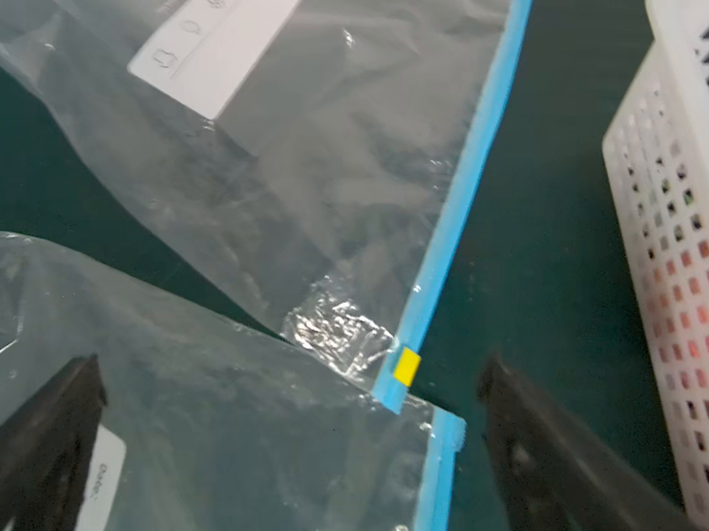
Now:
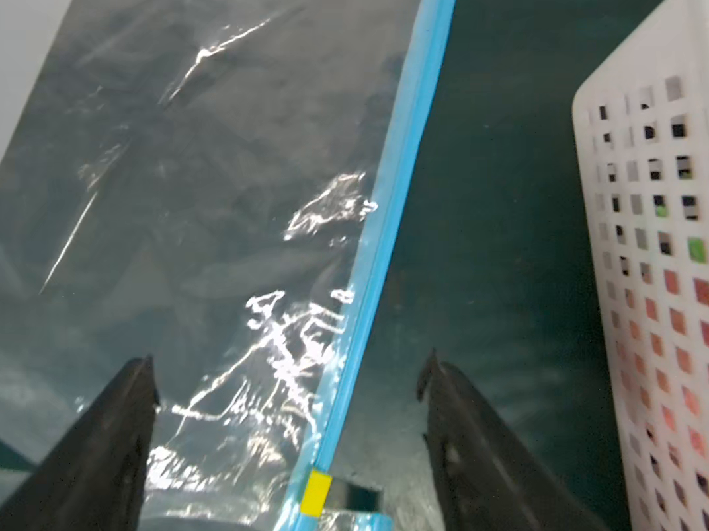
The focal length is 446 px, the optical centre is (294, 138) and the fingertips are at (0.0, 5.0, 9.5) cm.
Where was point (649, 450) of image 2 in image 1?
[681, 379]
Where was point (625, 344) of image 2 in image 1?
[654, 299]
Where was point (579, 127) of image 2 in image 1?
[607, 159]
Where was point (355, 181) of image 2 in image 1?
[449, 152]
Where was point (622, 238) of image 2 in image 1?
[643, 214]
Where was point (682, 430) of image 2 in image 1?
[704, 355]
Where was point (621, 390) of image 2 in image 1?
[654, 341]
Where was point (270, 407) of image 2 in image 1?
[378, 293]
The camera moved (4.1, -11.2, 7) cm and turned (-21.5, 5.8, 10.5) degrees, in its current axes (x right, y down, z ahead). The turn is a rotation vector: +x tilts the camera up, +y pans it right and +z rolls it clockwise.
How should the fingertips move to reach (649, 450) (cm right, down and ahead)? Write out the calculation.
Same point in image 1: (681, 379)
Lens distortion: small
With the camera's turn undone = (681, 379) rotated by (21.5, -5.8, -10.5) degrees = (597, 126)
Disparity in y = 126 - 450 = -324 px
Pixels from centre = 126 - 138 = -12 px
Depth = (focal length * move down - pixels from centre * move ahead) / disparity = (446 * (-11.2) - (-12) * 7) / (-324) = (-4995.2 - (-84)) / (-324) = -4911.2 / (-324) = 15.2 cm
Right of the camera ~ 12.2 cm
Down from the camera ~ 10.0 cm
Offset = (right, down, depth) - fingertips = (12.2, 10.0, 15.2) - (0.0, 5.0, 9.5) = (12.2, 5.0, 5.7) cm
Would the fingertips close on that exact spot? no
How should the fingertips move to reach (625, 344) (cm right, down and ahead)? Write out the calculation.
Same point in image 1: (654, 299)
Lens distortion: small
With the camera's turn undone = (654, 299) rotated by (21.5, -5.8, -10.5) degrees = (581, 65)
Disparity in y = 65 - 344 = -279 px
Pixels from centre = 65 - 138 = -73 px
Depth = (focal length * move down - pixels from centre * move ahead) / disparity = (446 * (-11.2) - (-73) * 7) / (-279) = (-4995.2 - (-511)) / (-279) = -4484.2 / (-279) = 16.1 cm
Right of the camera ~ 12.0 cm
Down from the camera ~ 7.0 cm
Offset = (right, down, depth) - fingertips = (12.0, 7.0, 16.1) - (0.0, 5.0, 9.5) = (12.0, 2.0, 6.6) cm
Would the fingertips close on that exact spot? no
